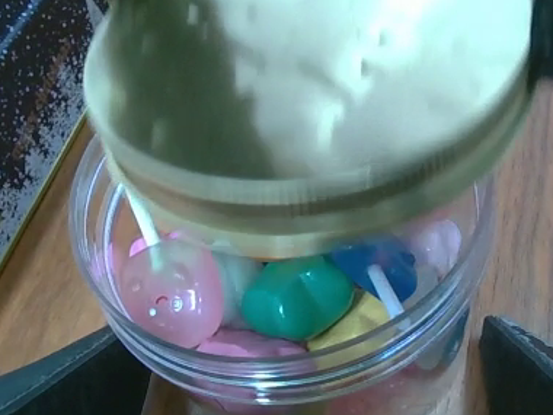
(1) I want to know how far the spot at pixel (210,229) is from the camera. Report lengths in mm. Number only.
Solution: 85
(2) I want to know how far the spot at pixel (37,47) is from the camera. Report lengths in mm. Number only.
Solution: 192
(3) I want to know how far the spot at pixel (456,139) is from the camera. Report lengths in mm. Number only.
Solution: 81
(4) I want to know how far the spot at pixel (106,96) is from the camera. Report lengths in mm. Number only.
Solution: 101
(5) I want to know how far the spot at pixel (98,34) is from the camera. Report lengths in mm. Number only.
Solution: 114
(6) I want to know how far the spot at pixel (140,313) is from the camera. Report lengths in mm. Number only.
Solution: 115
